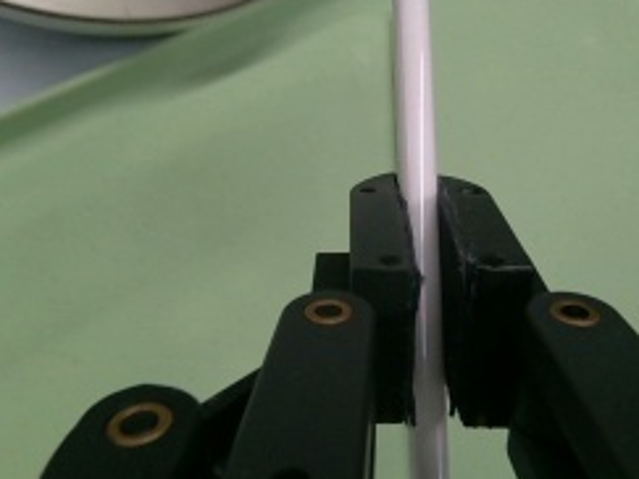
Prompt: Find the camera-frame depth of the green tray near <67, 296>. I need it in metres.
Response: The green tray near <67, 296> sits about 0.168 m away.

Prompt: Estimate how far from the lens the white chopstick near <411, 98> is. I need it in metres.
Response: Roughly 0.102 m.

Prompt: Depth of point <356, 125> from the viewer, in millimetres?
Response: Point <356, 125> sits about 215 mm away.

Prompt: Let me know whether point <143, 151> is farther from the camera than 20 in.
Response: No

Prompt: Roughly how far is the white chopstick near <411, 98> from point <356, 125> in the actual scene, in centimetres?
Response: The distance is about 11.4 cm.

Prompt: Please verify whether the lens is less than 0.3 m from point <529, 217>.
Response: Yes

